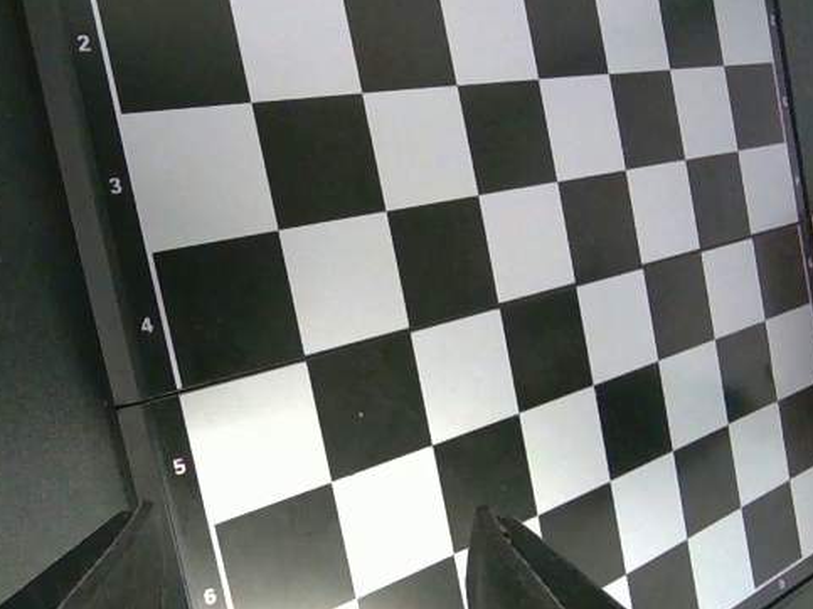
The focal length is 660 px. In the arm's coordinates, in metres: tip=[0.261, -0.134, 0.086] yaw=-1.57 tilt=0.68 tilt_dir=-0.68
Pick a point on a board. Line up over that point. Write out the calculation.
Board: pixel (443, 182)
Spot straight below the gripper: (195, 480)
Error right in the picture ≈ 0.068 m
Error up in the picture ≈ 0.078 m
Picture right, in the arm's axes = (cos(yaw), sin(yaw)) = (cos(-1.57), sin(-1.57)) = (0.001, -1.000)
Picture up, in the arm's axes = (-sin(yaw), cos(yaw)) = (1.000, 0.001)
Move = error right * picture right + error up * picture up = 0.068 * (0.001, -1.000) + 0.078 * (1.000, 0.001) = (0.078, -0.068) m
New position = tip + move = (0.261, -0.134) + (0.078, -0.068) = (0.339, -0.202) m
Distance to move = sqrt(0.078^2 + (-0.068)^2) = 0.103 m
Lined up already (within 0.02 m)? 0.103 >= 0.02, so no
